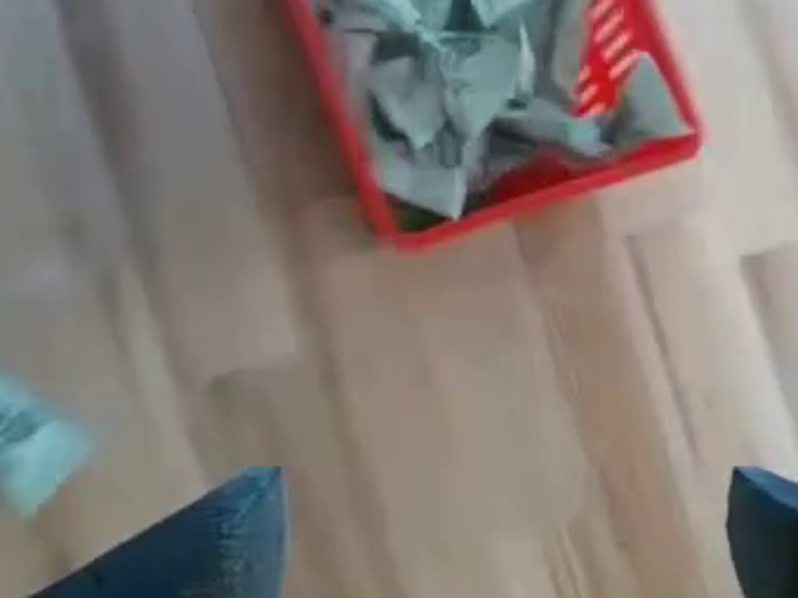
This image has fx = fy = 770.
From the current fingertip position, the red basket at (629, 36) is reached by moving 4.9 cm right, 6.9 cm up and 17.2 cm forward.
